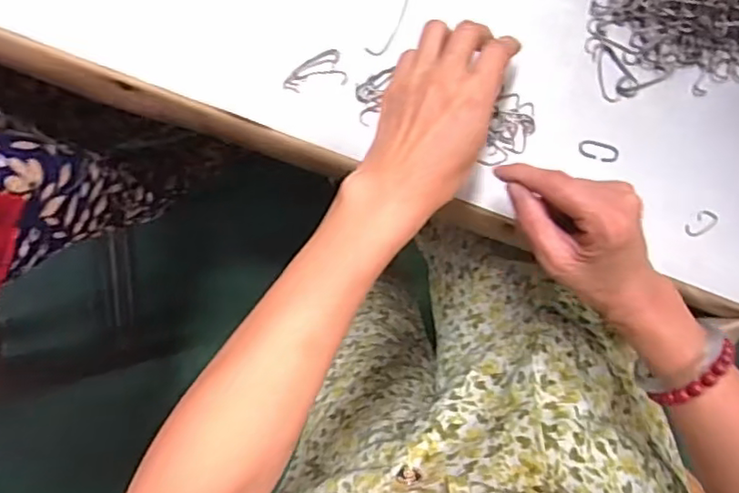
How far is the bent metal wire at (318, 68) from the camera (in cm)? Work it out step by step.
Endpoints: (282, 86), (347, 74)
Actual size ≈ 4.9 cm
Size in pixels = √((347 - 282)² + (86 - 74)²) = 66 px
Focal length ≈ 610 px
Depth = focal length · actual size / size in pixels = 610 · 4.9 / 66 = 45.3 cm
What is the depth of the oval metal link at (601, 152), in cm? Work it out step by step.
Endpoints: (577, 146), (619, 156)
Actual size ≈ 3.1 cm
Size in pixels = √((619 - 577)² + (156 - 146)²) = 43 px
Depth = focal length · actual size / size in pixels = 610 · 3.1 / 43 = 44.0 cm
